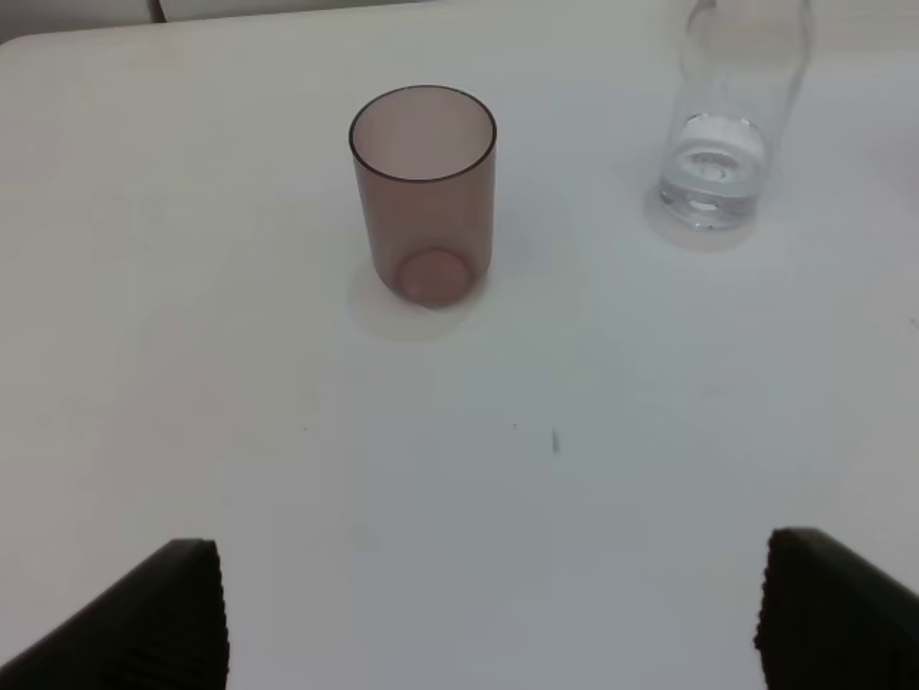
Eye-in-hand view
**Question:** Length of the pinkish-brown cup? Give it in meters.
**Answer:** 0.112 m

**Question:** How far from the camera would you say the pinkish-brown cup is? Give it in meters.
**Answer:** 0.407 m

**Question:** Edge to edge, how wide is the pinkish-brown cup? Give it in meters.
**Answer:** 0.067 m

